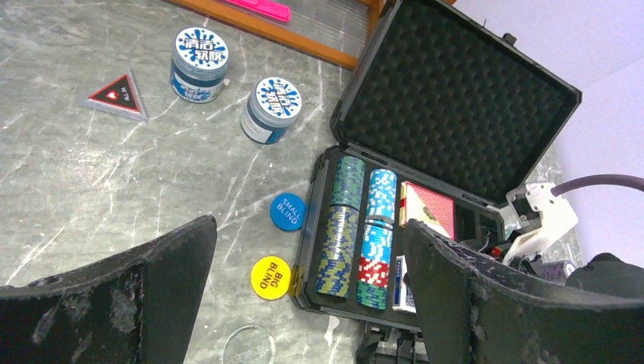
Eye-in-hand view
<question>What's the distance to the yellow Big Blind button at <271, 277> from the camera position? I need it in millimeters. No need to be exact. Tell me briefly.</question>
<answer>About 392 mm from the camera.</answer>
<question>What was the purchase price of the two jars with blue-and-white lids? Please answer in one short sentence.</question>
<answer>The price of the jars cannot be determined from the photo.</answer>
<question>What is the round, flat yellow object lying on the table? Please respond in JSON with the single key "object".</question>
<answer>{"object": "Big Blind button"}</answer>
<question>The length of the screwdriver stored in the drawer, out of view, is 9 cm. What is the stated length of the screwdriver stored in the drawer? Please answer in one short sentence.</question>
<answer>The stated length of the screwdriver is 9 cm.</answer>
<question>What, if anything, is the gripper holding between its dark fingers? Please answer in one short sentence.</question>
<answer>The gripper does not appear to be holding anything.</answer>
